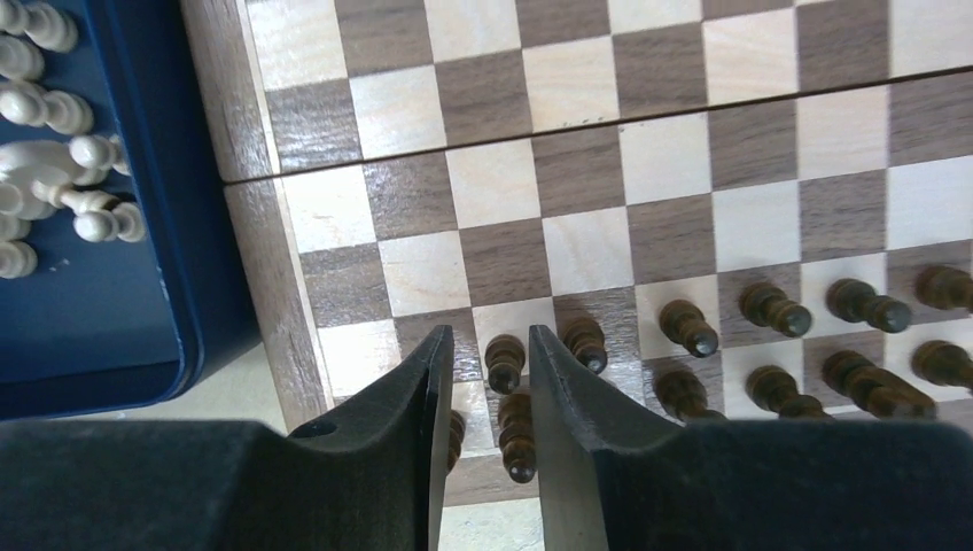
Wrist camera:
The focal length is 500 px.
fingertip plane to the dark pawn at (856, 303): 2.0 centimeters
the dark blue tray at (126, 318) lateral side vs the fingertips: Left
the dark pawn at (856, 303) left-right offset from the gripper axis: Right by 12.7 centimeters
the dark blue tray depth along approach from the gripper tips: 4.4 centimeters
